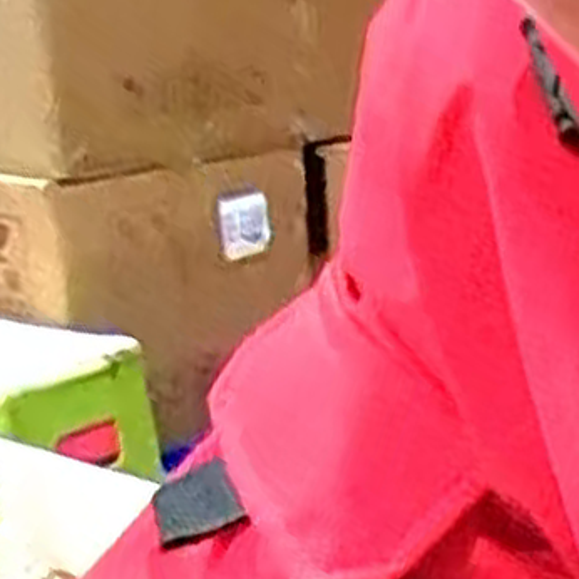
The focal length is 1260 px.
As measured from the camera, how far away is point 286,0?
169.8cm

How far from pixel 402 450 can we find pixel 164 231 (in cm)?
131.0

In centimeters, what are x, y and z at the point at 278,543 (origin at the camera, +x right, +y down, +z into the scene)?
(-0.2, 5.4, 26.6)

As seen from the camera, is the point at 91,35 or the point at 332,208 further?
the point at 332,208

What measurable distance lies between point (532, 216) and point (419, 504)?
0.216 ft

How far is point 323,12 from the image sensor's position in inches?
68.51

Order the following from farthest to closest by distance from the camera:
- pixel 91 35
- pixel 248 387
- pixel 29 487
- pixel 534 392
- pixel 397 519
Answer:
pixel 91 35
pixel 29 487
pixel 248 387
pixel 397 519
pixel 534 392

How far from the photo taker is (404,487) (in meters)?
0.253

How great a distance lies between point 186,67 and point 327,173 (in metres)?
0.274

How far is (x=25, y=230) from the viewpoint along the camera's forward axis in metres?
1.553

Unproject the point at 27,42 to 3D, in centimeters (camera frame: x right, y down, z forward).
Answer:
(-28.9, -27.2, 144.5)

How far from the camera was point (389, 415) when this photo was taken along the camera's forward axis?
259mm

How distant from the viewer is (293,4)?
67.22 inches

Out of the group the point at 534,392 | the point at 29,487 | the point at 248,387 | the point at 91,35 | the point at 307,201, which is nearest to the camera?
the point at 534,392

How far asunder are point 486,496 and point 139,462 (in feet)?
3.859

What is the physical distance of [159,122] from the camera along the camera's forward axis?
5.033 ft

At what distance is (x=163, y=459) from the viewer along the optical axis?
1462mm

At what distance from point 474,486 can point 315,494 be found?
3.4 cm

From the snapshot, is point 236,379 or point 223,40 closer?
point 236,379

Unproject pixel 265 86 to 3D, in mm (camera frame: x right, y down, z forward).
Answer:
(-30, -263, 1665)

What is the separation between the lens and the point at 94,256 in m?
1.479

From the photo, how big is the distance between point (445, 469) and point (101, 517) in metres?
1.098

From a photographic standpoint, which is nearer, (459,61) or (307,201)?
(459,61)
